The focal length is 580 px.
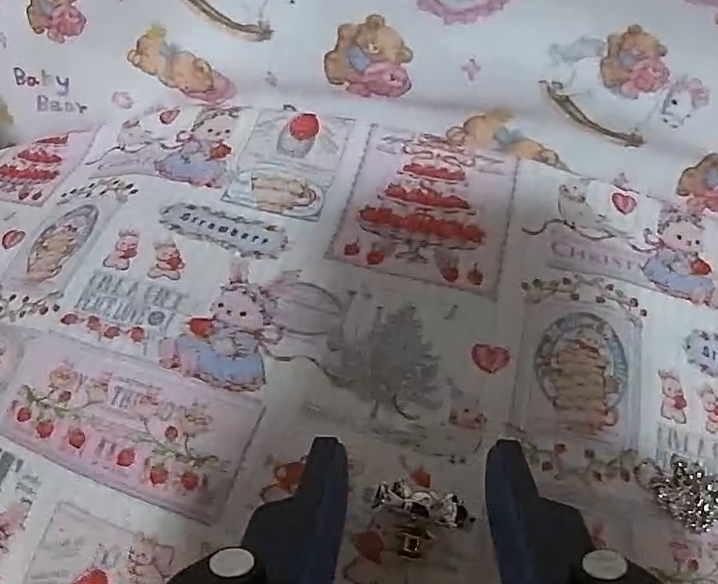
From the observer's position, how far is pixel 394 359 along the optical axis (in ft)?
0.509

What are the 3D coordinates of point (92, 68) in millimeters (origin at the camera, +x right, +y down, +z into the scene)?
(-114, -94, 211)

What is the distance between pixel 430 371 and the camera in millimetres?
153

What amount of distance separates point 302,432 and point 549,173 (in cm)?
12.2

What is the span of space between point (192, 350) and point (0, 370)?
0.063 m

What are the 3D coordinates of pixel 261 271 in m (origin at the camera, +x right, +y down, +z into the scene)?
(-0.030, -0.006, 0.172)

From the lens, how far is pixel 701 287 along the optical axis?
17.0 cm

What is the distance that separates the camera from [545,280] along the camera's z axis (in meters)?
0.170

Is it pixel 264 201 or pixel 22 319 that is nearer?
pixel 22 319

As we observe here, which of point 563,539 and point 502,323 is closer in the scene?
point 563,539

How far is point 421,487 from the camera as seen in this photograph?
13.1 cm

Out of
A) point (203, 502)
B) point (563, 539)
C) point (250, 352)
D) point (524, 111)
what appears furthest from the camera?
point (524, 111)

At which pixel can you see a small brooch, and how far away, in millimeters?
[421,503], 128 millimeters

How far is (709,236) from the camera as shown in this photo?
0.589ft

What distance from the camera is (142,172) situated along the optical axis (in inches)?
7.85

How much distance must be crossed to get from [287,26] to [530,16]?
8.0 centimetres

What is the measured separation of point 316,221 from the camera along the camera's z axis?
7.24 inches

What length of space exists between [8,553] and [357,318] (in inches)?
4.59
